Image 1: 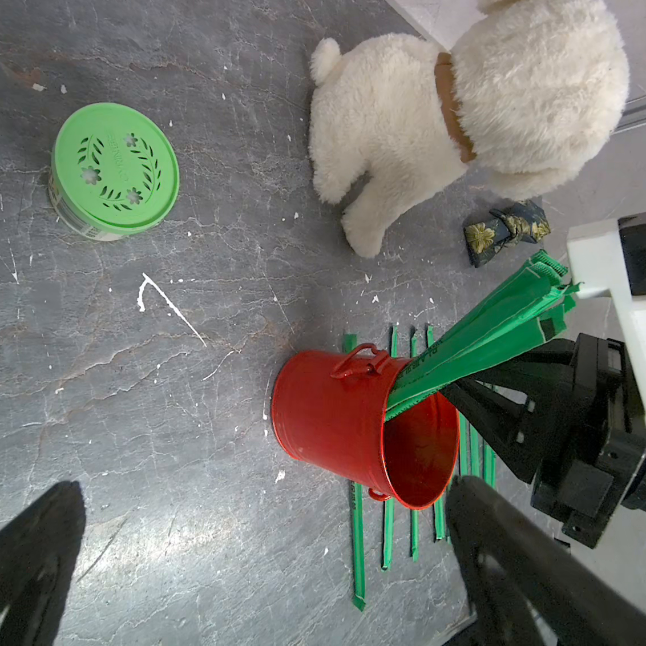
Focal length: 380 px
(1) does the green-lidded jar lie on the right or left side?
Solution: left
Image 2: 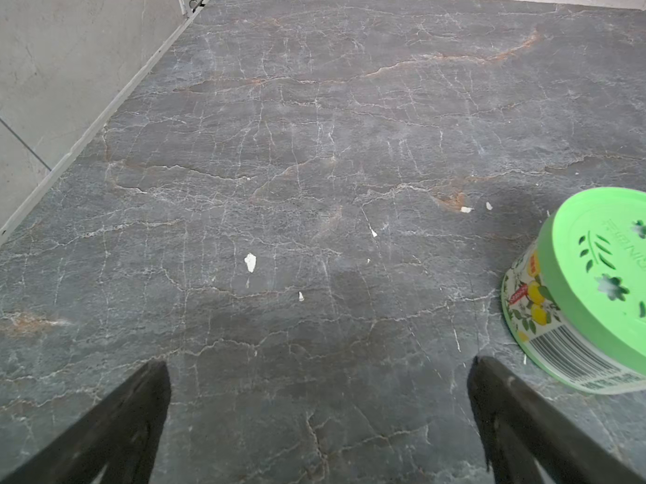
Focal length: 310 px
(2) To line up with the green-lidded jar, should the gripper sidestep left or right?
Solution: right
